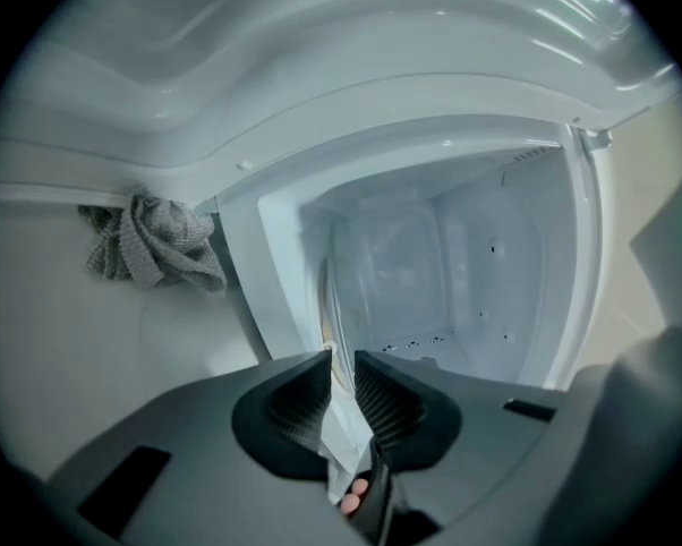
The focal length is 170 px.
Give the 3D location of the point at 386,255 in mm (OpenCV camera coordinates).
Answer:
(87, -33, 317)

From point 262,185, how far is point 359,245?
255 millimetres

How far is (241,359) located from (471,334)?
0.33 meters

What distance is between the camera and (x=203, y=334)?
77 millimetres

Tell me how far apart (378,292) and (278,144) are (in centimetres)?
31.5

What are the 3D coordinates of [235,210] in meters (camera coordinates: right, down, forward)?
(-0.053, -0.031, 0.074)

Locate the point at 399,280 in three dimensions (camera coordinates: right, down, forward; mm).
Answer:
(114, 15, 324)

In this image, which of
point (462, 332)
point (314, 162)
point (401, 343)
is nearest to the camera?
point (314, 162)

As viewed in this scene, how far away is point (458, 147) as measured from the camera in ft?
0.20

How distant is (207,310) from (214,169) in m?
0.08

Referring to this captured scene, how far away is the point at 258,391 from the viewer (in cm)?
5.6

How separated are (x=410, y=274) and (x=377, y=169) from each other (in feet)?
0.90

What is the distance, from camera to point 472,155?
2.71 inches

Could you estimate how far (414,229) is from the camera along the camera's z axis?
29.9 cm

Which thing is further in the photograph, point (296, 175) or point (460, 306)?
point (460, 306)

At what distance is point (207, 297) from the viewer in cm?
8.5

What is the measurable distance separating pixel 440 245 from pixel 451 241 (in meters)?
0.03

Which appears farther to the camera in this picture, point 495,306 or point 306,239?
point 495,306

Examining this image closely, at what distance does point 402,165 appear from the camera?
0.08m

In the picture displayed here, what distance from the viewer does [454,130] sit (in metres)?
0.05

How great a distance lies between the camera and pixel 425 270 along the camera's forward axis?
312 mm

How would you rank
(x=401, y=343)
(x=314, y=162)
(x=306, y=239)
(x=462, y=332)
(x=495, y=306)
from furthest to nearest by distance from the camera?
(x=401, y=343), (x=462, y=332), (x=495, y=306), (x=306, y=239), (x=314, y=162)

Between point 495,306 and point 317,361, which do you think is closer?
point 317,361
